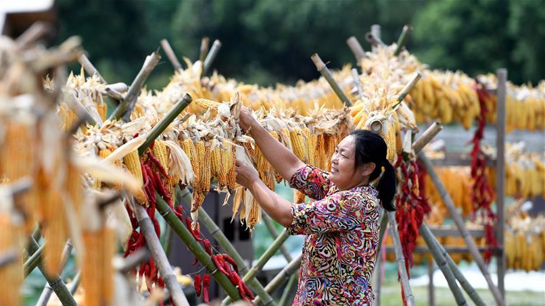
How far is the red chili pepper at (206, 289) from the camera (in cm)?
623.4
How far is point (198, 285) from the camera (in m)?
6.316
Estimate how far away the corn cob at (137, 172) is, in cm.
559.4
